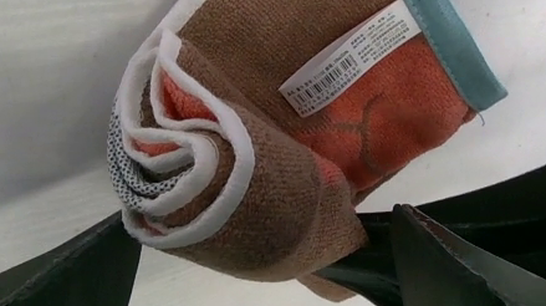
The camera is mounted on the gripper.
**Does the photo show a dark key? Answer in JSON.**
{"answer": false}

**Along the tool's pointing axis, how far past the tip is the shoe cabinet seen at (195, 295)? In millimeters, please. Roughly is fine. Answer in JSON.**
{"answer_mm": null}

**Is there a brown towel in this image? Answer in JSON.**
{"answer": true}

